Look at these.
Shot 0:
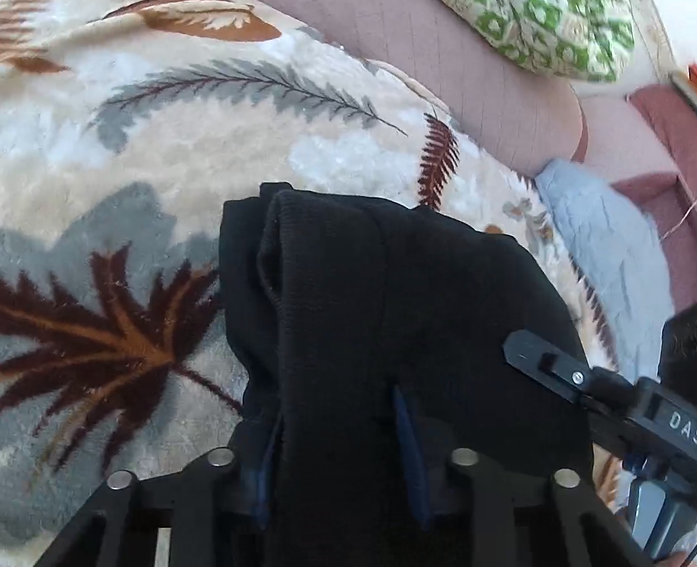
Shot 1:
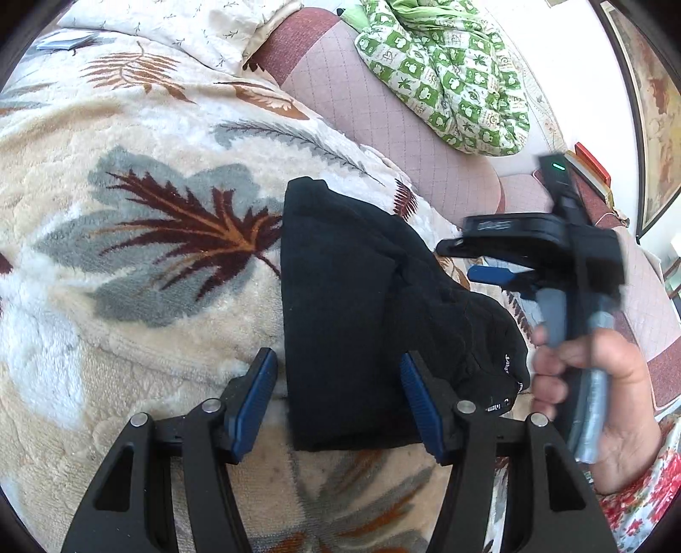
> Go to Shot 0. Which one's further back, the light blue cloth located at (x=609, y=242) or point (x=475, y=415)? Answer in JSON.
{"estimate": "light blue cloth located at (x=609, y=242)"}
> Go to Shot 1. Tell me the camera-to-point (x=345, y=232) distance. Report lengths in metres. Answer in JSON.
{"estimate_m": 0.169}
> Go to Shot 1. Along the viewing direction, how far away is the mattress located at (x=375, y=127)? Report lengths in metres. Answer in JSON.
{"estimate_m": 0.432}
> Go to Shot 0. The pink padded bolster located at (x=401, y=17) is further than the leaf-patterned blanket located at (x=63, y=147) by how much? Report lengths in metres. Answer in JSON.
{"estimate_m": 0.216}
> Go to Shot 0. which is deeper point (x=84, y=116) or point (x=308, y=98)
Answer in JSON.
{"estimate": "point (x=308, y=98)"}
